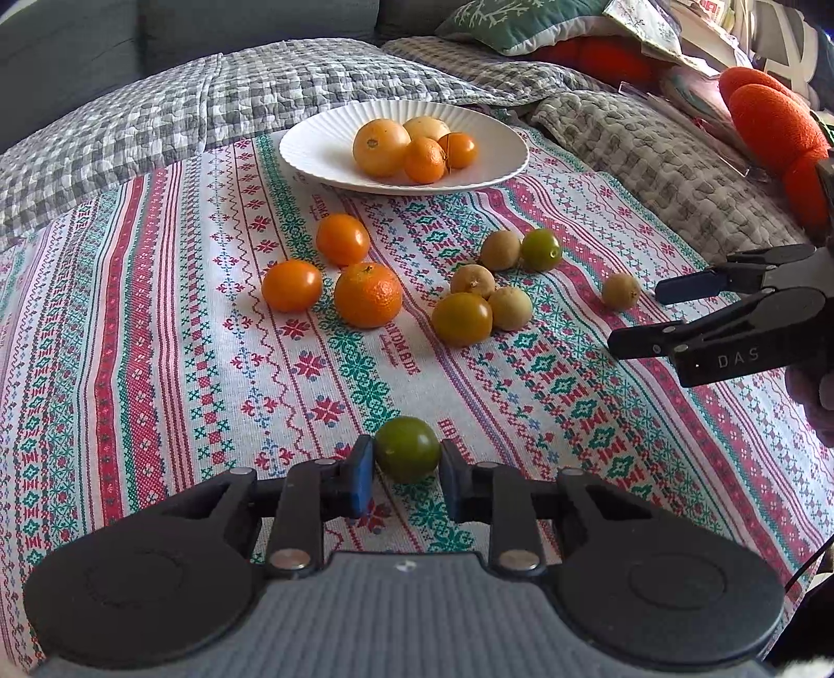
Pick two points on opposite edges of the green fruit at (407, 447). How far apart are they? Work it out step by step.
True size ≈ 2.6 cm
Edges: (406, 416), (410, 483)
Size in the image = √((410 − 406)² + (483 − 416)²) = 67 px
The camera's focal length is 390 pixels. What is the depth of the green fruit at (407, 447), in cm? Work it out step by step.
Depth = focal length × true size / size in the image = 390 × 2.6 / 67 = 15.1 cm
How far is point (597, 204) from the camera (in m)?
0.311
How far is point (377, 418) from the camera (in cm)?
18.4
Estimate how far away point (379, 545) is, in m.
0.144
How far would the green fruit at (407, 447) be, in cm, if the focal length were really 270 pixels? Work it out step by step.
Depth = focal length × true size / size in the image = 270 × 2.6 / 67 = 10.5 cm
